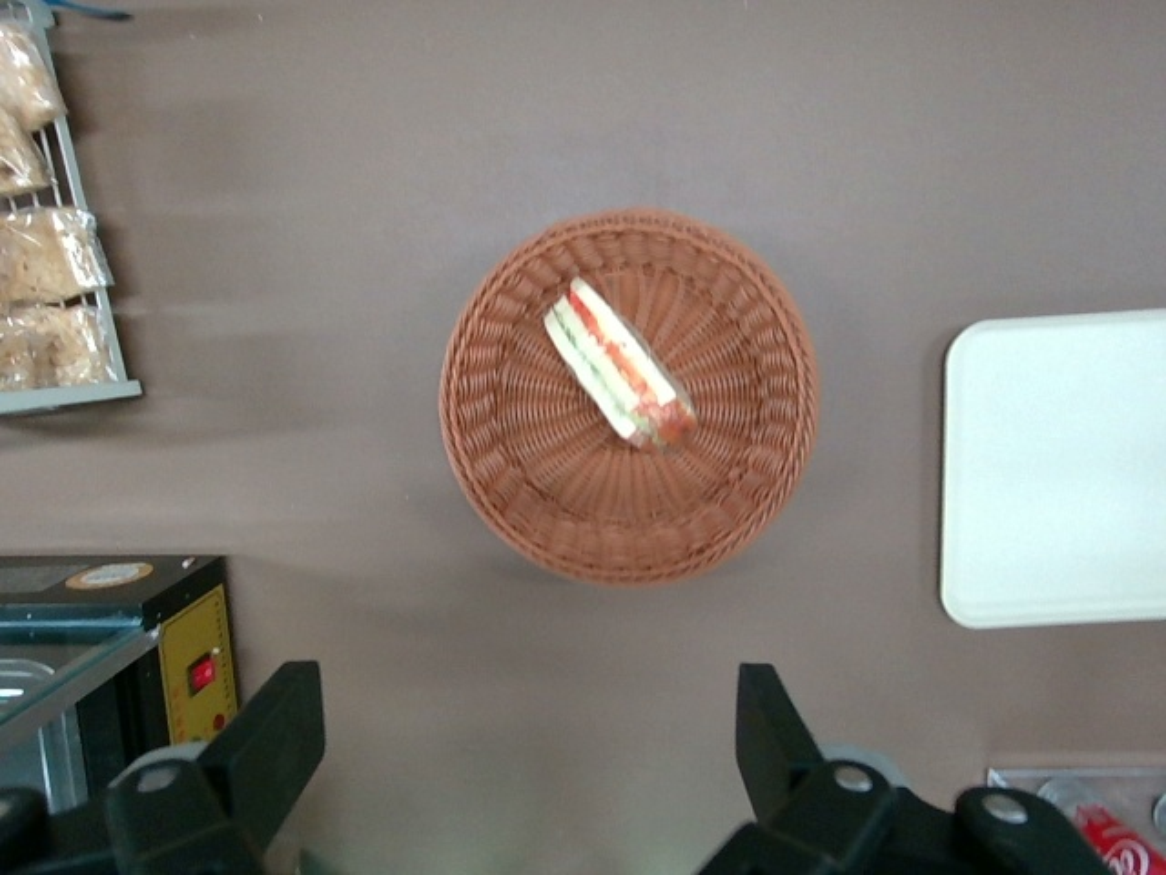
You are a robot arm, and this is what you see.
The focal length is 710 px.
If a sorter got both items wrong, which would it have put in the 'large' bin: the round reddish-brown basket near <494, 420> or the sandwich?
The sandwich

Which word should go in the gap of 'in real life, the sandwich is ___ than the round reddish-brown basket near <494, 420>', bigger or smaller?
Smaller

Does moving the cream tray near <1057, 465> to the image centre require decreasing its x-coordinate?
Yes

